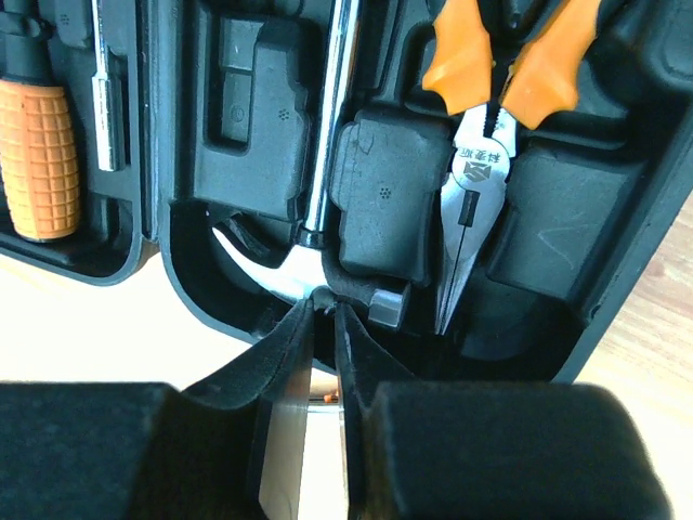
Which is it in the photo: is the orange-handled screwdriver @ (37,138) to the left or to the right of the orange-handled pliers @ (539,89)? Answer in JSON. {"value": "left"}
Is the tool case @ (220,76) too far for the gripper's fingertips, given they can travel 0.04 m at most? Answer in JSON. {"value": true}
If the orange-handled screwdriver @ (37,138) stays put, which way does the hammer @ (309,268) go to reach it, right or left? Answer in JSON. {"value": "left"}
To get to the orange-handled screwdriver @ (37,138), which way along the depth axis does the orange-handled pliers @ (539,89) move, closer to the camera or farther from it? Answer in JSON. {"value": "farther"}
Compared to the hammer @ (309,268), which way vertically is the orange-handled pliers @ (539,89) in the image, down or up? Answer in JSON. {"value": "up"}
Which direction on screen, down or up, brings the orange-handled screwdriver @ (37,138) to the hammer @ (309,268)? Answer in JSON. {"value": "down"}
